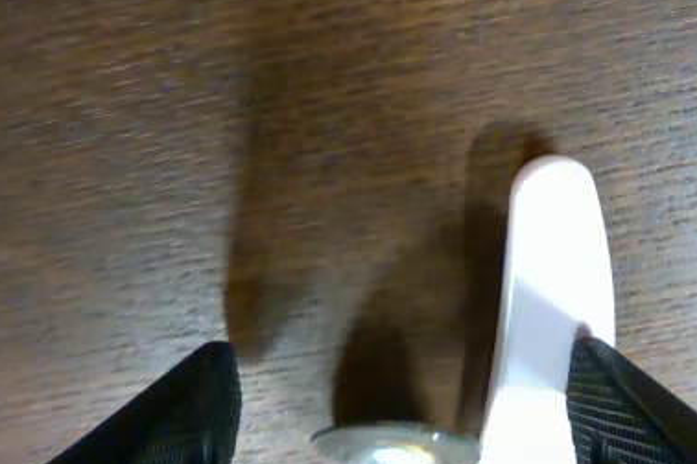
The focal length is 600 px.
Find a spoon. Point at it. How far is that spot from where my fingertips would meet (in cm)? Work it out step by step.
Where the fingertips would meet: pixel (400, 371), depth: about 9.5 cm
Spoon: pixel (395, 453), depth: about 10.4 cm
Forward = object depth - fingertip depth = 10.4 - 9.5 = 0.9 cm
Right of the fingertips: about -0.1 cm
Down from the fingertips: about 1.8 cm
Total distance = sqrt(forward^2 + right^2 + down^2) = sqrt(0.9^2 + (-0.1)^2 + 1.8^2) = 2.0 cm
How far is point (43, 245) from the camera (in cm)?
9.3
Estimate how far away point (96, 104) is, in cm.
8.5
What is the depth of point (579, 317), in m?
0.094
